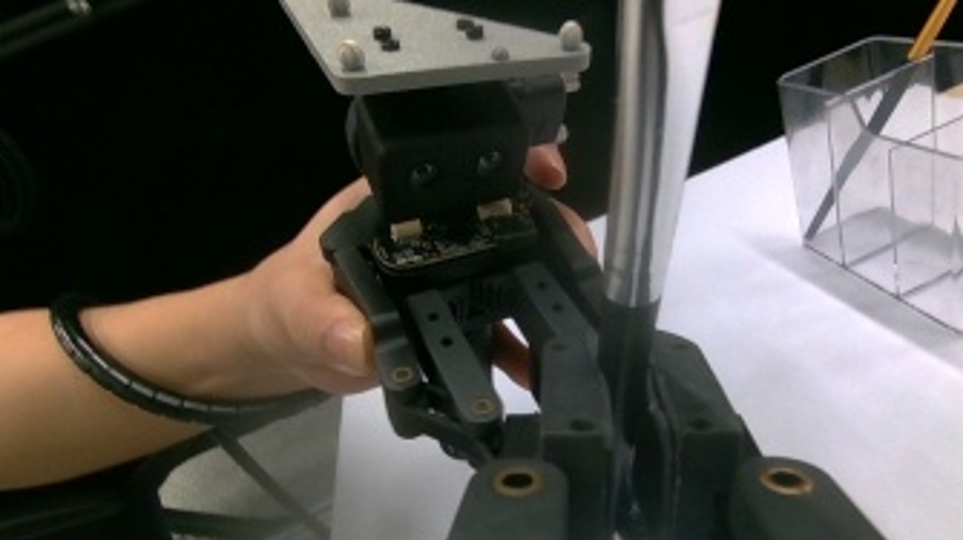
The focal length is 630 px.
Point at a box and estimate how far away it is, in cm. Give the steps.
Pixel: (892, 193)
Opposite edges: (926, 315), (946, 45)
Size in pixels = √((946 − 926)² + (315 − 45)²) = 271 px
Actual size ≈ 12.4 cm
Depth = focal length × actual size / size in pixels = 630 × 12.4 / 271 = 28.8 cm
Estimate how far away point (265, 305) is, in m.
0.204
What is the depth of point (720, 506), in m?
0.076
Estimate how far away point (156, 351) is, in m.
0.244
